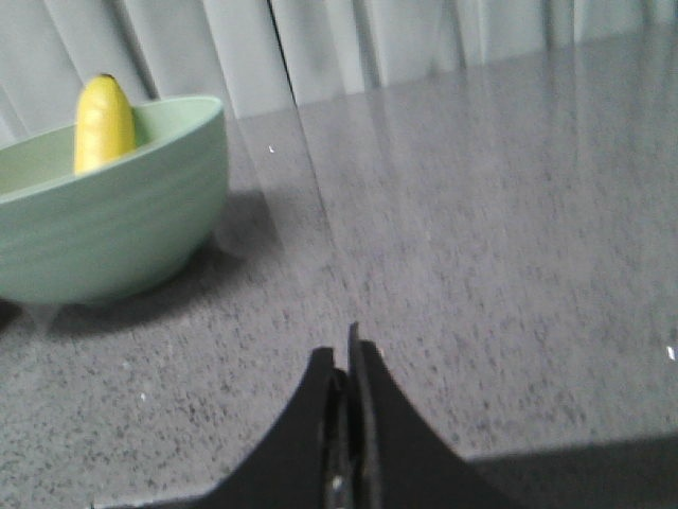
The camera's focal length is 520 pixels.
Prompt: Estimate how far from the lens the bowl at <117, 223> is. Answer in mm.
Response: 276 mm

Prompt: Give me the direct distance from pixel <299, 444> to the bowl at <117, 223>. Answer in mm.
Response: 232 mm

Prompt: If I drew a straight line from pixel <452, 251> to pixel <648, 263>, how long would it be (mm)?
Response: 96 mm

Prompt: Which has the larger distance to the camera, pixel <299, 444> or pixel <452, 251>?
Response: pixel <452, 251>

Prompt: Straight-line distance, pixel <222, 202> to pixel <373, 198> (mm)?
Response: 114 mm

